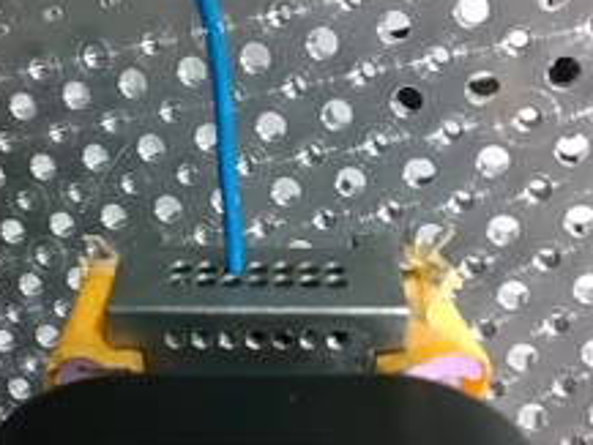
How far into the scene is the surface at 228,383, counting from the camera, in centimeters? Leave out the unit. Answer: 8.6
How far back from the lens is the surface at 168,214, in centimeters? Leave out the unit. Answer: 26.4
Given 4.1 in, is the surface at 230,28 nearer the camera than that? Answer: No
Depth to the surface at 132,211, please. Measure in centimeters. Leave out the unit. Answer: 26.5
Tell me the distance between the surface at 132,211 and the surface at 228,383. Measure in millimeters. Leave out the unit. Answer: 187
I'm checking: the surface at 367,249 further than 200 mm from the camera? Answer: No
